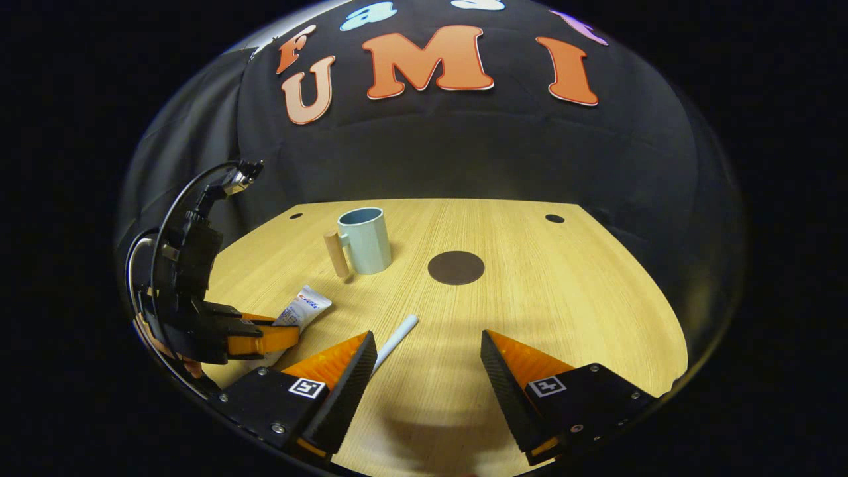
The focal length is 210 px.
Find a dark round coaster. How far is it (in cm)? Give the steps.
Position in the image: (454, 267)
Opposite edges: (428, 267), (483, 267)
Span in pixels = 483 − 428 = 55 px
Physical span ≈ 9.0 cm
Distance = focal length × physical span / span in pixels = 210 × 9.0 / 55 = 34.4 cm
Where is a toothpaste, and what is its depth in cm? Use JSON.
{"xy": [310, 303], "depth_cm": 24.7}
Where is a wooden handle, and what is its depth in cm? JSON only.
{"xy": [331, 237], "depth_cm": 27.6}
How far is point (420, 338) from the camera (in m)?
0.22
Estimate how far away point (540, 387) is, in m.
0.06
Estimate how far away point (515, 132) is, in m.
0.46
